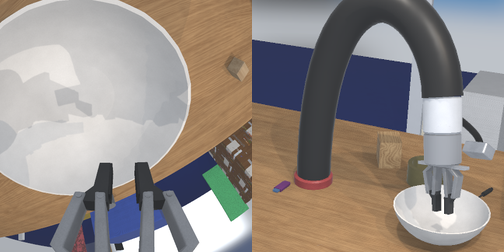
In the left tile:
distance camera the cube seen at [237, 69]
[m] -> 0.171 m
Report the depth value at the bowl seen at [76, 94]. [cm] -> 15.1 cm
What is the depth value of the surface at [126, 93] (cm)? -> 16.5 cm
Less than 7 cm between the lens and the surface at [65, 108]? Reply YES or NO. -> NO
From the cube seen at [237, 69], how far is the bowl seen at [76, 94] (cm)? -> 21.3 cm
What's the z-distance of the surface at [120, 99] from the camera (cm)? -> 16.8 cm
